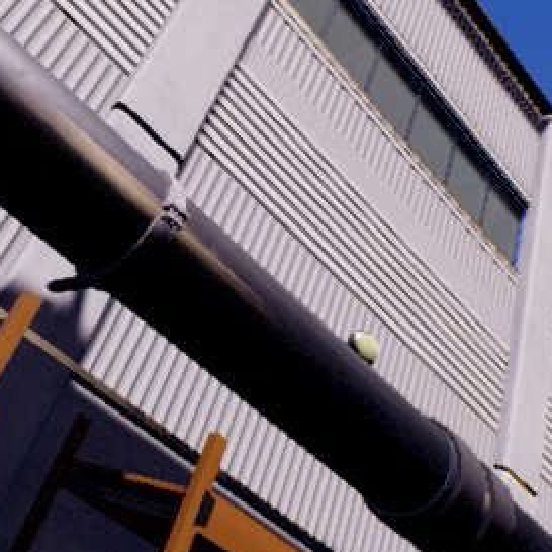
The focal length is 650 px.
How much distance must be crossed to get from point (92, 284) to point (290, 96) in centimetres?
476

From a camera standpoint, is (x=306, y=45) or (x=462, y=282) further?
(x=462, y=282)

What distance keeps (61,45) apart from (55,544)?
4695 mm

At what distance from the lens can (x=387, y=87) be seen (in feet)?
35.3

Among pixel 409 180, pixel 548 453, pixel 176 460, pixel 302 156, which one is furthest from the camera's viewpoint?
pixel 548 453

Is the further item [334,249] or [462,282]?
[462,282]

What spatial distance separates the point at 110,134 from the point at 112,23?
265 cm

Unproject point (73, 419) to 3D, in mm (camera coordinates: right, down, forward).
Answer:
(-1870, 1298, 5926)

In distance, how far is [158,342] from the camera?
6724 mm

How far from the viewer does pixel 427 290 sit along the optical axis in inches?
414

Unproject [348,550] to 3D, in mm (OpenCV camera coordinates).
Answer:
(728, 3128, 8500)

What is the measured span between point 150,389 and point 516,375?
23.3ft

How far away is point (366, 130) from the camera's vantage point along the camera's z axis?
32.6 feet

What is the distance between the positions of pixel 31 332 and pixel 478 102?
9.99m

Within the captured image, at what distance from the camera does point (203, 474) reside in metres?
4.53

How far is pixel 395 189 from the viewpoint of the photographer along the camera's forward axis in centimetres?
1027

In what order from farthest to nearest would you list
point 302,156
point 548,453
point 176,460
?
point 548,453 → point 302,156 → point 176,460

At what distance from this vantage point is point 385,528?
9050 millimetres

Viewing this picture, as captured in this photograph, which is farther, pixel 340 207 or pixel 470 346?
pixel 470 346

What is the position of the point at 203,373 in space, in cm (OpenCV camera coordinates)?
(-82, 100, 712)

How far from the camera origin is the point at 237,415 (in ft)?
24.4

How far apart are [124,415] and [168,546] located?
2127mm

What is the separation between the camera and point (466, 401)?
10845 millimetres
